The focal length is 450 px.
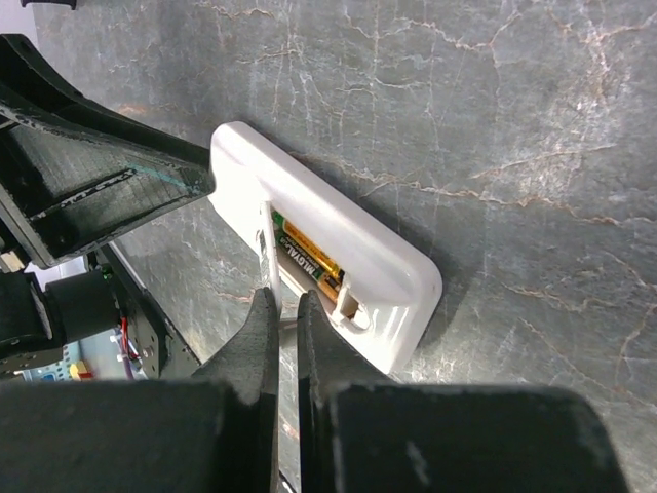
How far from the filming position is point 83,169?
187 millimetres

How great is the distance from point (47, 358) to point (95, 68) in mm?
254

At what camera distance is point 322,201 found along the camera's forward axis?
6.39 inches

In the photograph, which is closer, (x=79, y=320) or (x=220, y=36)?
(x=220, y=36)

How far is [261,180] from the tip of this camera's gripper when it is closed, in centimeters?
5.6

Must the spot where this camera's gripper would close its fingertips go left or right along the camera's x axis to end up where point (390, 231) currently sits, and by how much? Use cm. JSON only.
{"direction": "right", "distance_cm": 3.4}

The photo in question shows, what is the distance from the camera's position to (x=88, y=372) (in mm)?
722

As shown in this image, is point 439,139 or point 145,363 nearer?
point 439,139

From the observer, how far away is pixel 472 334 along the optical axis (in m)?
0.148

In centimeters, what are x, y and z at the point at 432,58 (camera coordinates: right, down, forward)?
(3.1, -5.6, 13.3)

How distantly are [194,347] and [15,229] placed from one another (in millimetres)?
179

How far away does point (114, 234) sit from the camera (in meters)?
0.200

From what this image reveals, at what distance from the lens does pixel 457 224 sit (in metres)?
0.142

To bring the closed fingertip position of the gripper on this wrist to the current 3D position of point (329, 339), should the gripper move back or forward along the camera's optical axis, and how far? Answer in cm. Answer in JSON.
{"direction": "back", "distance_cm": 5.0}

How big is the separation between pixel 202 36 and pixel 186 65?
0.026 meters

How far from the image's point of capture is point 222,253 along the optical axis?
0.868 feet

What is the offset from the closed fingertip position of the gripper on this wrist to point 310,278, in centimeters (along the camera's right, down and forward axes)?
(0.5, -0.5, 2.1)

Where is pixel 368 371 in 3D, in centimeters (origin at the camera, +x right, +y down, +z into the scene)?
(0.7, 2.3, 8.3)

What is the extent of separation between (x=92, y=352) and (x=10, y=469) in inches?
29.20

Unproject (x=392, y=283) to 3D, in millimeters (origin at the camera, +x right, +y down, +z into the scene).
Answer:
(20, 12, 142)

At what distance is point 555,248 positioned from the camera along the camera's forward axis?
12.2cm

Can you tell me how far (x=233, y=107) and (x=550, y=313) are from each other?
0.542 ft

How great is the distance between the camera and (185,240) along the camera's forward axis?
300 millimetres

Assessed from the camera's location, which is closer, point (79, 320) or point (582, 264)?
point (582, 264)

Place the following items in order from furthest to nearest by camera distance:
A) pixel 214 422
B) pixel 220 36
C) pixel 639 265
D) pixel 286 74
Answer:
pixel 220 36, pixel 286 74, pixel 639 265, pixel 214 422

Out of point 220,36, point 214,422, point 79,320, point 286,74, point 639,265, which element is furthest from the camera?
point 79,320

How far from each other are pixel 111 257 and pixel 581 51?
1.427 feet
